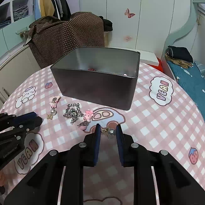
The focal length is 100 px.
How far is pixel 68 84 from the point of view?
0.157 meters

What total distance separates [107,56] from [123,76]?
0.348 ft

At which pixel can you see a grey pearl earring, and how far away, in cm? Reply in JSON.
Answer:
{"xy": [110, 132], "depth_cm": 13.5}

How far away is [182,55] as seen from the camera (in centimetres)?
69.7

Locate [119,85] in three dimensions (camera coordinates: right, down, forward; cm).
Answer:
(2.2, -2.2, 12.4)

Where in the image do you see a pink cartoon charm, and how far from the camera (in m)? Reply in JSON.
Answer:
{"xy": [88, 116], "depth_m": 0.154}

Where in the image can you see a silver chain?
[73, 112]

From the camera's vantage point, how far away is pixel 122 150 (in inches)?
2.92

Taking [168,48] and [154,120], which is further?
[168,48]

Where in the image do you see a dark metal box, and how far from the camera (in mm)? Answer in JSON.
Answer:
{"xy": [98, 88], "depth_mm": 142}

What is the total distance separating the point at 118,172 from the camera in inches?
3.98

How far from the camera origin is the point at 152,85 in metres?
0.195

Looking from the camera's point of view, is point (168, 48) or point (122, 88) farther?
point (168, 48)

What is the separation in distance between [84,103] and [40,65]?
874 mm

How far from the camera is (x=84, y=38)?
0.580 meters

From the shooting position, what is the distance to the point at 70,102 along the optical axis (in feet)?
0.595

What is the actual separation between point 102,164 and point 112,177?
23 millimetres

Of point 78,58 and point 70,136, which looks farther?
point 78,58

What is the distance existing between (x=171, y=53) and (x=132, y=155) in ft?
3.749

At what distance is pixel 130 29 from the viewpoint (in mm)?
906

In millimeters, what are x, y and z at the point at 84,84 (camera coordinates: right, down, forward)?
(-28, -27, 146)
